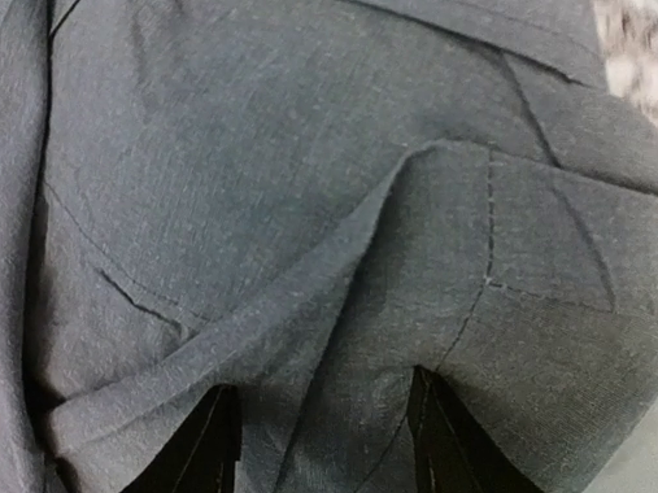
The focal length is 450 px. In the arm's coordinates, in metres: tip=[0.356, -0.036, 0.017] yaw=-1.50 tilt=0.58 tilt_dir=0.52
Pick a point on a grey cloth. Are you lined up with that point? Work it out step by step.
Grey cloth: pixel (283, 138)
Spot straight below the gripper: (328, 397)
Gap right in the picture ≈ -0.011 m
Gap up in the picture ≈ 0.063 m
Picture right, in the arm's axes = (cos(yaw), sin(yaw)) = (cos(-1.50), sin(-1.50)) = (0.071, -0.997)
Picture up, in the arm's axes = (-sin(yaw), cos(yaw)) = (0.997, 0.071)
Move = gap right × picture right + gap up × picture up = -0.011 × (0.071, -0.997) + 0.063 × (0.997, 0.071) = (0.062, 0.015) m
Goal = tip + move = (0.356, -0.036) + (0.062, 0.015) = (0.418, -0.021) m
Length of the move = √(0.062² + 0.015²) = 0.064 m
Lined up (within 0.02 m)? 0.064 ≥ 0.02, so no
